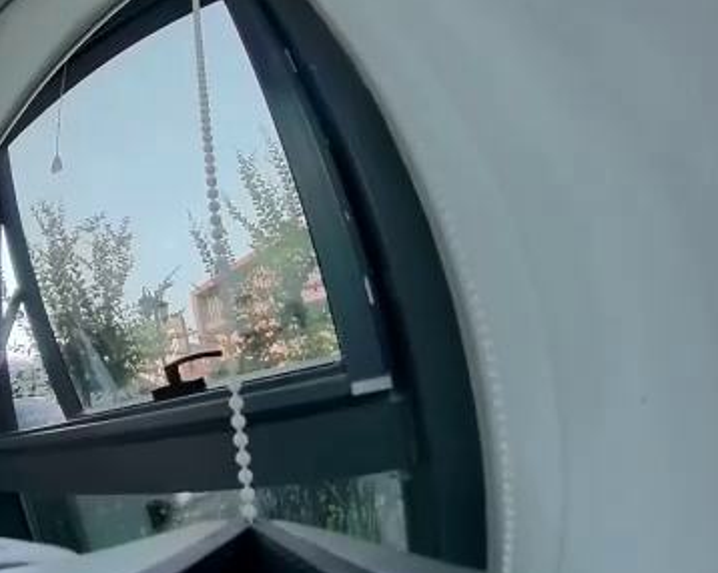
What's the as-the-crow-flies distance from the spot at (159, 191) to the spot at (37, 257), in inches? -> 13.8 inches
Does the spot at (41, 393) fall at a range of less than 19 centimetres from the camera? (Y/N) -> N
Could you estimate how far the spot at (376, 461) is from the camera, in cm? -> 23.8 centimetres
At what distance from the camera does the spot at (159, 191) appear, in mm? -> 474 millimetres
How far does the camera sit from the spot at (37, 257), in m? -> 0.439 metres
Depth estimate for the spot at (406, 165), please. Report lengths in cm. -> 24.0 centimetres
